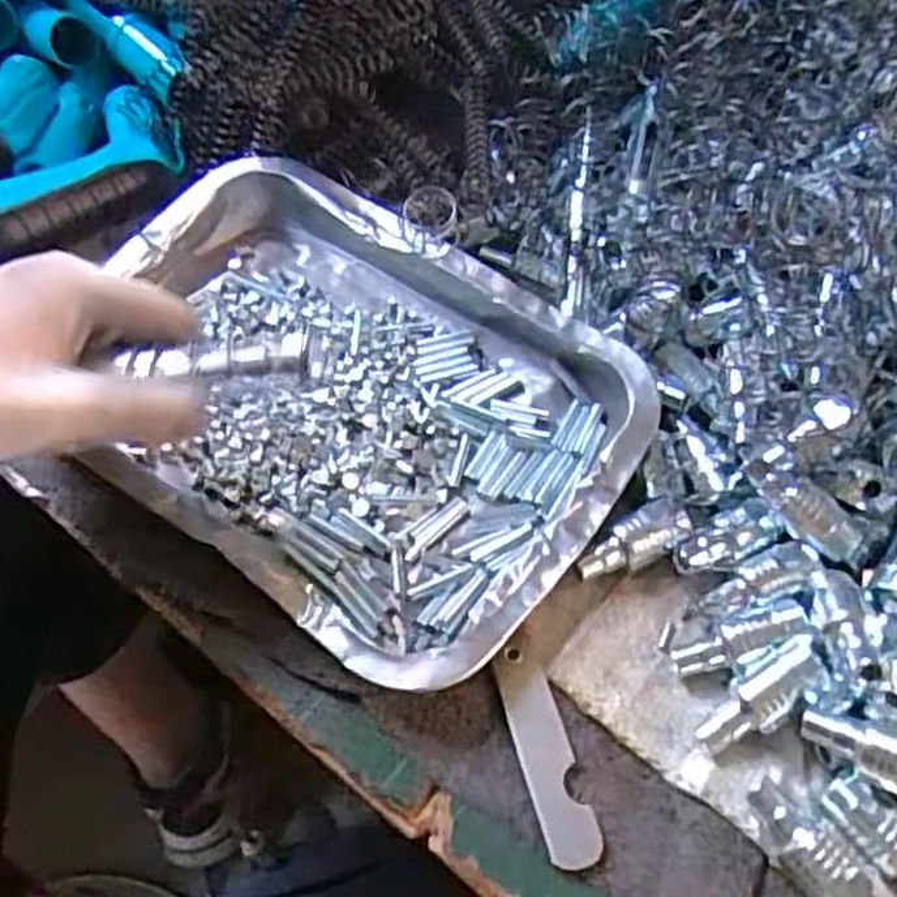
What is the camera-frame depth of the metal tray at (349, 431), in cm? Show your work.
Edge pixels: (133, 235), (564, 573)
Physical size parallel to the image plane ≈ 24.5 cm
Size in pixels = sqrt((564 - 133)^2 + (573 - 235)^2) = 548 px
Focal length ≈ 850 px
Depth = focal length * physical size / size in pixels = 850 * 24.5 / 548 = 38.0 cm
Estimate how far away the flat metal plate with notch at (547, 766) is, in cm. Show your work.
Edge pixels: (510, 644), (583, 870)
Physical size parallel to the image plane ≈ 8.8 cm
Size in pixels = sqrt((583 - 510)^2 + (870 - 644)^2) = 237 px
Depth = focal length * physical size / size in pixels = 850 * 8.8 / 237 = 31.6 cm
